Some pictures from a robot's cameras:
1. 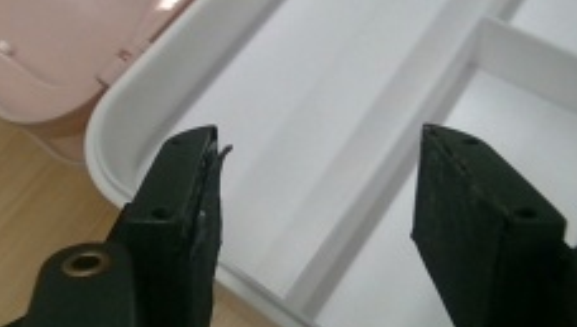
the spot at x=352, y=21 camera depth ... 210 mm
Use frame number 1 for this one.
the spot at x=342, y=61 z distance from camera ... 203 mm
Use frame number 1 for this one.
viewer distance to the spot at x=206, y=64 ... 199 mm
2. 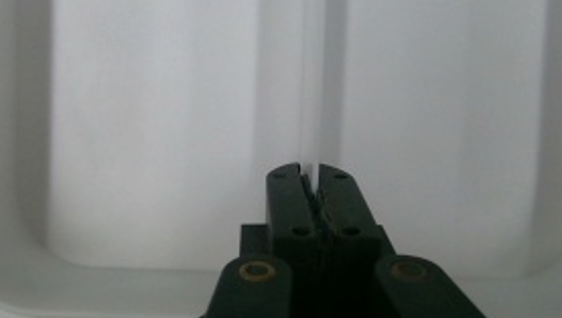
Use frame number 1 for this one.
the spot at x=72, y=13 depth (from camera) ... 237 mm
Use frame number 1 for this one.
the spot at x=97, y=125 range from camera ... 171 mm
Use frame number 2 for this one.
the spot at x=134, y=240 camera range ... 173 mm
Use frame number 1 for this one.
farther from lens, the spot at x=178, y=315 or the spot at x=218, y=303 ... the spot at x=218, y=303
